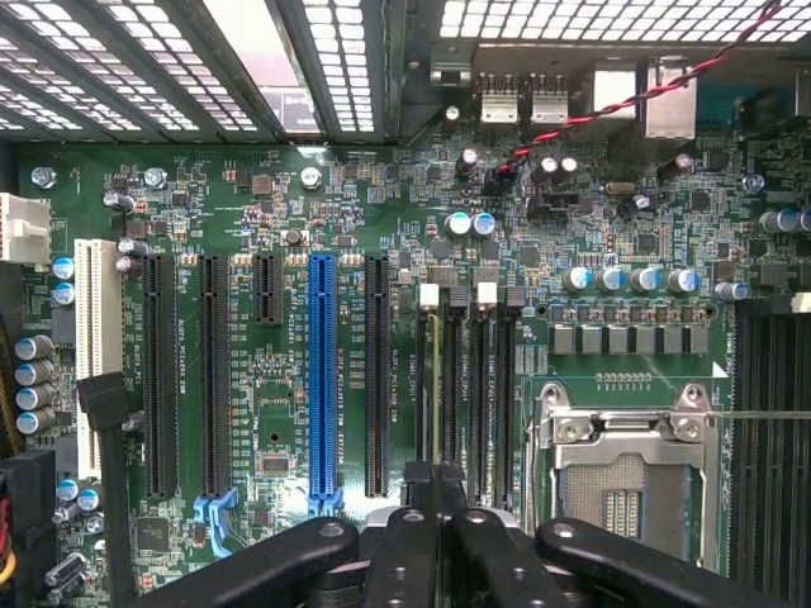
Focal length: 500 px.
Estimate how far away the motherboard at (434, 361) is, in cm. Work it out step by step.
True size ≈ 26.5 cm
Edges: (49, 376), (735, 350)
Size in the image = sqrt((735 - 49)^2 + (376 - 350)^2) = 686 px
Distance = focal length * true size / size in the image = 500 * 26.5 / 686 = 19.3 cm
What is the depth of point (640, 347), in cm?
18.6
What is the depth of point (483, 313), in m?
0.179
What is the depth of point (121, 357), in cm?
18.5
